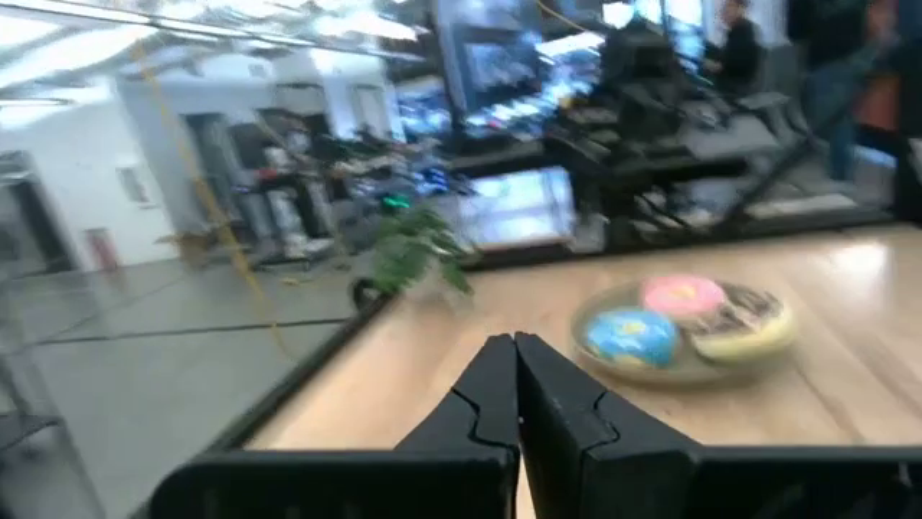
Q: Of the two upright gridlines in a rule-of-thirds overlay, which one, right or left, is closer to the blue mini donut @ 631,336?
A: right
Q: Where would you grab the blue mini donut @ 631,336, its left or right side, to pull it in toward the middle of the image?
A: left
